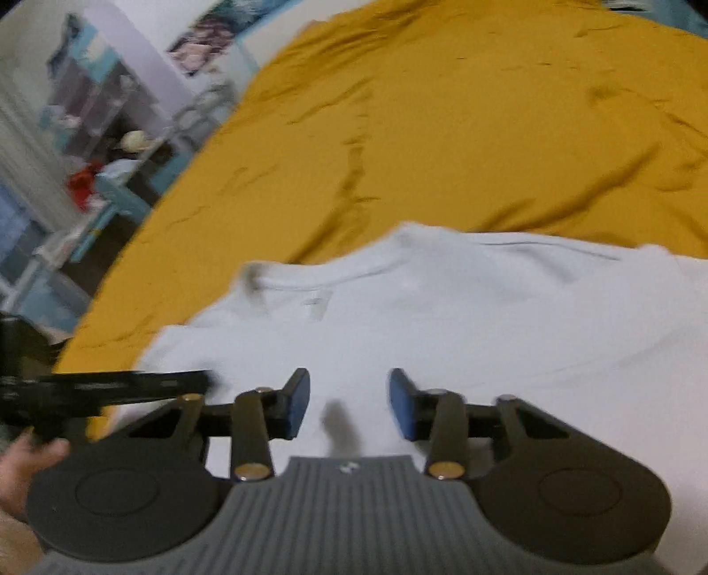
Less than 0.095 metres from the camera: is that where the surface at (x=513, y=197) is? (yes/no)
no
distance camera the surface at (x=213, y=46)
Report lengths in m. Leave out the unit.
1.422
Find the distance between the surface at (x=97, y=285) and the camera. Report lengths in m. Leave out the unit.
2.100
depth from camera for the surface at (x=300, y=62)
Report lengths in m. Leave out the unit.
1.113
